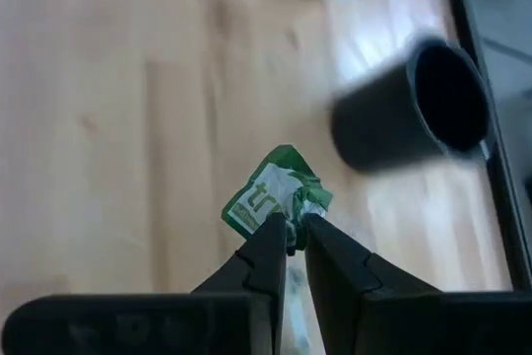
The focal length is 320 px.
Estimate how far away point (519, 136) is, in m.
2.173
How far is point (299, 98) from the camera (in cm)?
27.7
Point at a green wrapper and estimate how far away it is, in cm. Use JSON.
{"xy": [285, 190], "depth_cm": 11.3}
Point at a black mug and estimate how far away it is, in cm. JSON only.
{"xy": [412, 118], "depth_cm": 21.2}
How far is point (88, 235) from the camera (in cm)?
18.1
